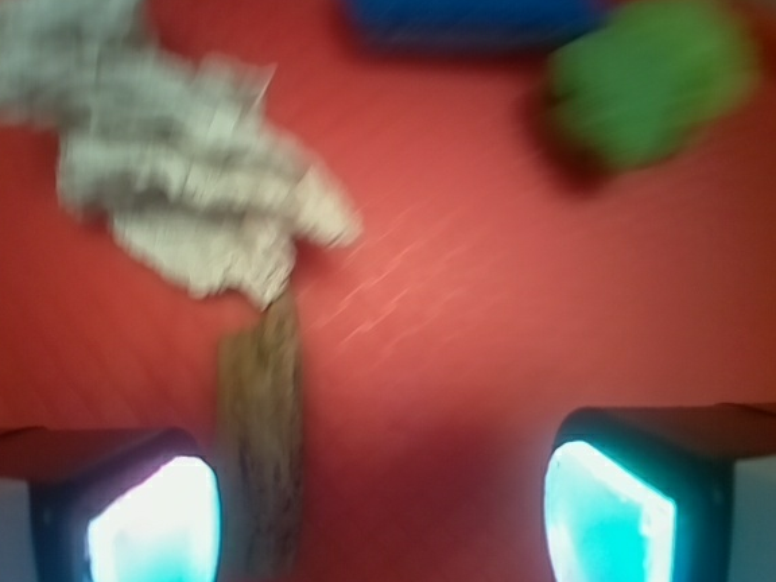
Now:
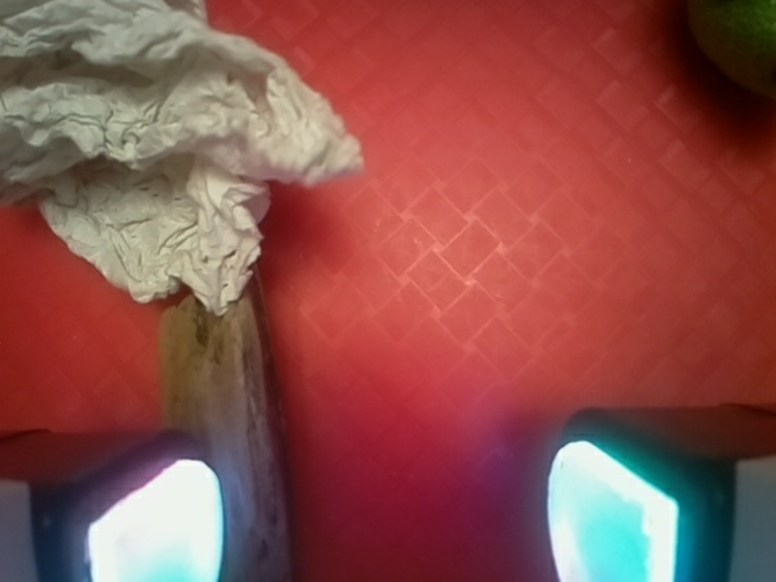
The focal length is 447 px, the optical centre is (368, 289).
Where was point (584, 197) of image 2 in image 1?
[478, 221]
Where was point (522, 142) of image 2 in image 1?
[439, 184]
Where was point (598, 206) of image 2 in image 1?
[487, 228]
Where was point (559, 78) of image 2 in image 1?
[465, 143]
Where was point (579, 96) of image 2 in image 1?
[478, 155]
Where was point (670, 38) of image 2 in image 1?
[540, 118]
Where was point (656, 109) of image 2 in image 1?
[527, 166]
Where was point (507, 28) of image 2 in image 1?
[432, 108]
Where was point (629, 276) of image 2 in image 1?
[506, 273]
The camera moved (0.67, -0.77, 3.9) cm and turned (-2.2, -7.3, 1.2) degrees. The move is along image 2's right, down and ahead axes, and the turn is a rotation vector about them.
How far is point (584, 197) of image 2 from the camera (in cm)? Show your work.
Match in image 1: (478, 221)
Lens distortion: small
With the camera's turn undone = (478, 221) rotated by (2.2, 7.3, -1.2) degrees = (540, 197)
Parallax in x = 540 − 584 = -44 px
Pixels from centre = 540 − 368 = 172 px
Depth = (focal length × move right − pixels from centre × move ahead) / parallax = (447 × 0.67 − 172 × 3.9) / (-44) = (299.49 − 670.8) / (-44) = -371.31 / (-44) = 8.4 cm
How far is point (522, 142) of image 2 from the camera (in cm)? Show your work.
Match in image 1: (439, 184)
Lens distortion: small
With the camera's turn undone = (439, 184) rotated by (2.2, 7.3, -1.2) degrees = (497, 160)
Parallax in x = 497 − 522 = -25 px
Pixels from centre = 497 − 368 = 129 px
Depth = (focal length × move right − pixels from centre × move ahead) / parallax = (447 × 0.67 − 129 × 3.9) / (-25) = (299.49 − 503.1) / (-25) = -203.61 / (-25) = 8.1 cm
